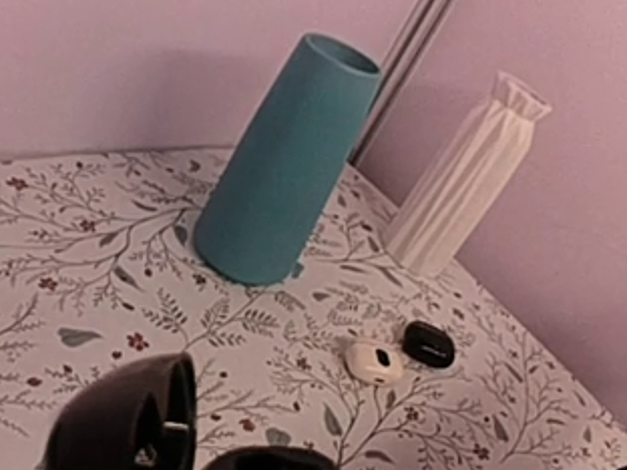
[request] Give the depth of the spot at pixel (611, 416) relative to the camera.
A) 64.4 inches
B) 29.4 inches
C) 141.1 inches
[reply] B)
[request] How much distance separates the camera from the spot at pixel (445, 77)?
A) 19.2 inches
B) 65.6 inches
C) 35.5 inches
D) 10.4 inches
[reply] C)
[request] What's the camera's distance to the spot at pixel (374, 133)?
A) 38.4 inches
B) 68.1 inches
C) 21.6 inches
[reply] A)
[request] Who's farther from the camera here, the spot at pixel (268, 161) or the spot at pixel (113, 163)?
A) the spot at pixel (268, 161)
B) the spot at pixel (113, 163)
[reply] B)
